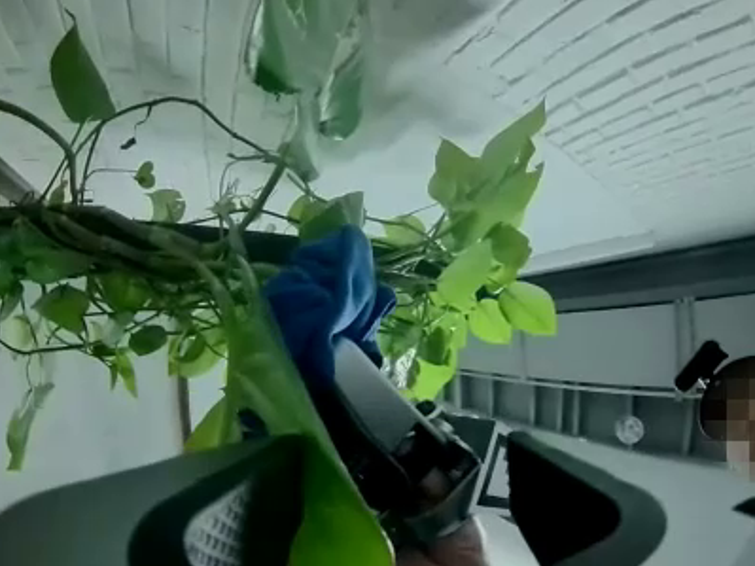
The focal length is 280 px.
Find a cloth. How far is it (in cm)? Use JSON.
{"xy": [324, 298], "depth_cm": 15.2}
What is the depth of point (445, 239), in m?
0.421
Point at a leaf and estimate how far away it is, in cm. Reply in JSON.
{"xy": [526, 303], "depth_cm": 65.1}
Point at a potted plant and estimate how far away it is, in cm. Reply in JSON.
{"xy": [197, 284], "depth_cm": 35.6}
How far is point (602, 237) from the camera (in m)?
1.407
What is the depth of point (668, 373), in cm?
143.9
